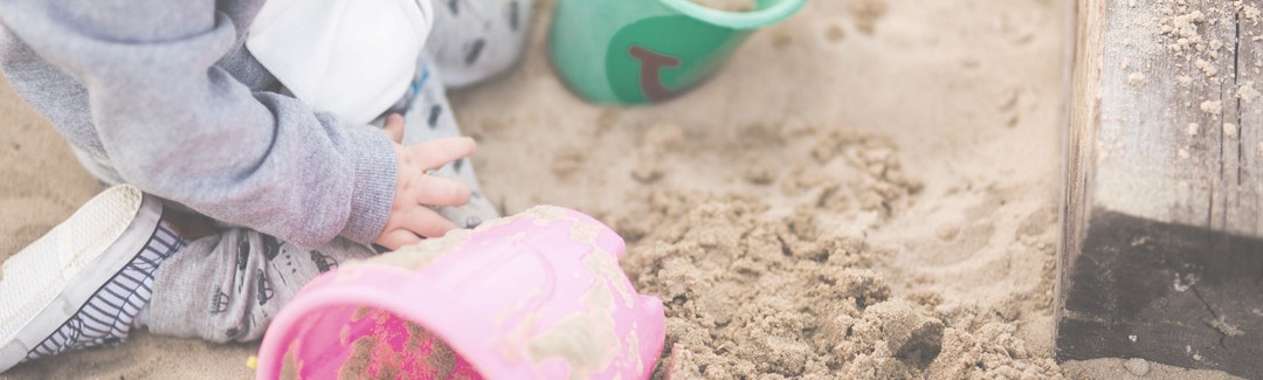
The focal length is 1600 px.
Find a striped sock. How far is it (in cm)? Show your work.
Position in the image: (114, 301)
Edges: (25, 360), (178, 236)
Size in the image = √((178 - 25)² + (360 - 236)²) = 197 px
Real size ≈ 10.5 cm
Distance from the camera = focal length × real size / size in the image = 1600 × 10.5 / 197 = 85.3 cm
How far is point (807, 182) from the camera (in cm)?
97.4
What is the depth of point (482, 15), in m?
1.013
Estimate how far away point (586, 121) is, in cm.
105.0
